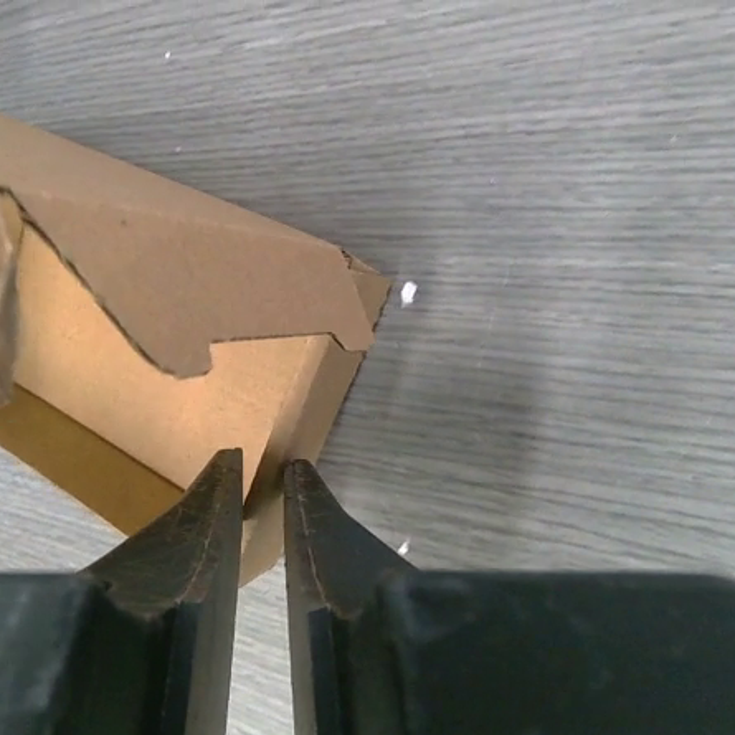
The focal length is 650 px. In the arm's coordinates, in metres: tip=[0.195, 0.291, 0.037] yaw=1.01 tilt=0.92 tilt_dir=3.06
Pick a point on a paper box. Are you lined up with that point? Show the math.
Paper box: pixel (123, 279)
Spot straight below the gripper: (261, 473)
Gap right in the image ≈ 0.020 m, after correcting for the viewing angle (in raw pixels, the point is left of the landing spot)
Gap up in the image ≈ 0.038 m
Image right, in the arm's axes = (cos(yaw), sin(yaw)) = (cos(1.01), sin(1.01)) = (0.532, 0.847)
Image up, in the arm's axes = (-sin(yaw), cos(yaw)) = (-0.847, 0.532)
Move = gap right · image right + gap up · image up = 0.020 · (0.532, 0.847) + 0.038 · (-0.847, 0.532) = (-0.022, 0.037) m
Target = tip + move = (0.195, 0.291) + (-0.022, 0.037) = (0.173, 0.328) m
Length of the move = √((-0.022)² + 0.037²) = 0.043 m
Lined up (within 0.02 m)? 0.043 ≥ 0.02, so no
